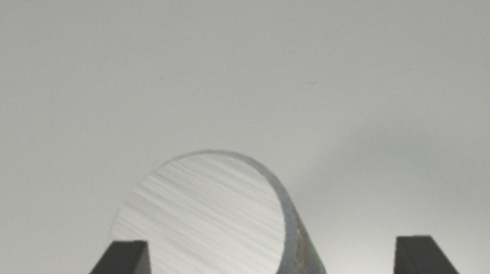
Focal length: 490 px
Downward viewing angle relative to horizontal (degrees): 58
